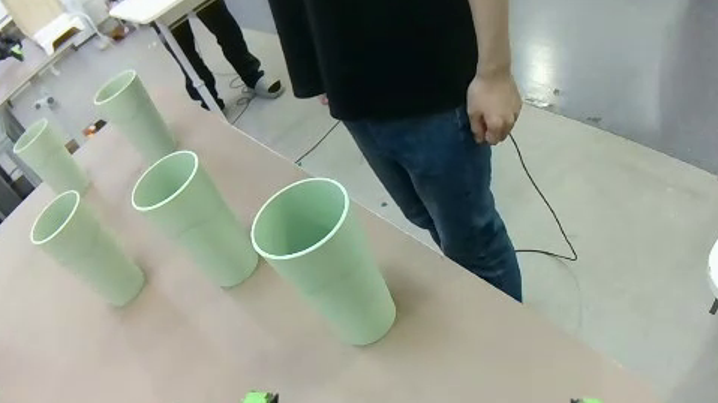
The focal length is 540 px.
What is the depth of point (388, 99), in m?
0.777
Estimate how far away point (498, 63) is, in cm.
70.6
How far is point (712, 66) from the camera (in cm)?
199.9
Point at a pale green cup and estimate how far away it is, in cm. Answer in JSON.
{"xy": [300, 219], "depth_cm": 48.9}
